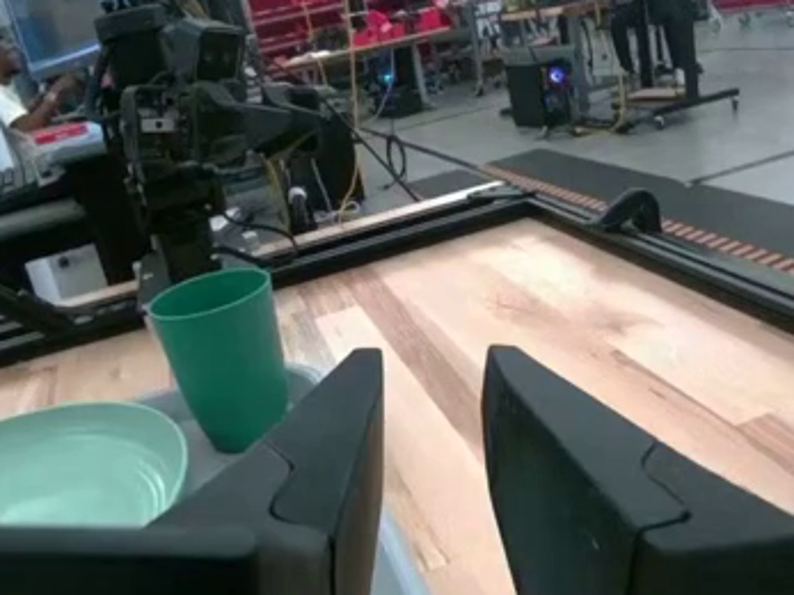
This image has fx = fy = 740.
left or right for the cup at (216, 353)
For the cup at (216, 353), it's left.
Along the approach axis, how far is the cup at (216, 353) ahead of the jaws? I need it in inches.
About 12.2 in, forward only.
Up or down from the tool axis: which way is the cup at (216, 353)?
The gripper should go down.
